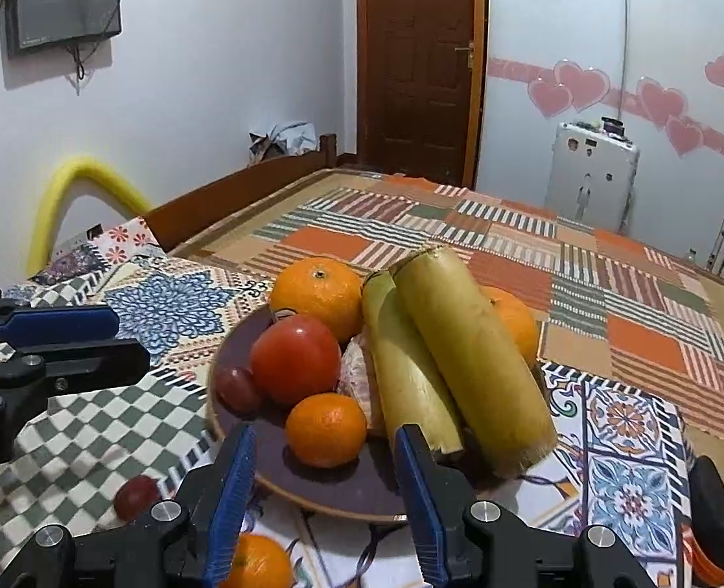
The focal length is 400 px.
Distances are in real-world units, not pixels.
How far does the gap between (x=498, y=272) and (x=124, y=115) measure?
1331 millimetres

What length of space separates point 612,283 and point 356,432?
0.863 m

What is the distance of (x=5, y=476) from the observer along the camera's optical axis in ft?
0.464

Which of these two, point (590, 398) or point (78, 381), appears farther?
point (590, 398)

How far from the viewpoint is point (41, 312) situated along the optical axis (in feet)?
0.422

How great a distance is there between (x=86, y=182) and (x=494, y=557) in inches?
57.99

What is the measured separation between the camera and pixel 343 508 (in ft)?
0.482

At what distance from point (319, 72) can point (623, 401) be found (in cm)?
257.1

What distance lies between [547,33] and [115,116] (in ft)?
6.240

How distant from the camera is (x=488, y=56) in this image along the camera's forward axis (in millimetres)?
1682

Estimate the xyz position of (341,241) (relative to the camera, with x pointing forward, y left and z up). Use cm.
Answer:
(87.4, 4.3, 11.4)

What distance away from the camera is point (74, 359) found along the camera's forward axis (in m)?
0.112

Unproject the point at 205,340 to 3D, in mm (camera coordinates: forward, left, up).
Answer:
(279, 115, -33)

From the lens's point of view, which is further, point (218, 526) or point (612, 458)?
point (612, 458)

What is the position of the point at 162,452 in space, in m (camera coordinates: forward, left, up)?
(0.188, 0.109, -0.085)

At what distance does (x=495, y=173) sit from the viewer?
6.447ft

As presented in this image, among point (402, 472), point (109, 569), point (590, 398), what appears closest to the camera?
point (109, 569)

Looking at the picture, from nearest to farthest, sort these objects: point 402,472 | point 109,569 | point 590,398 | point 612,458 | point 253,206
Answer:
point 109,569 → point 402,472 → point 612,458 → point 590,398 → point 253,206

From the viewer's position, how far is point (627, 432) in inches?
8.36

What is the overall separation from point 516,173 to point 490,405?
6.654ft

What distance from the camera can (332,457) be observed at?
163 millimetres

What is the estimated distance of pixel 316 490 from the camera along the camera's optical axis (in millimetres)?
158

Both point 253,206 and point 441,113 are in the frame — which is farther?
point 441,113
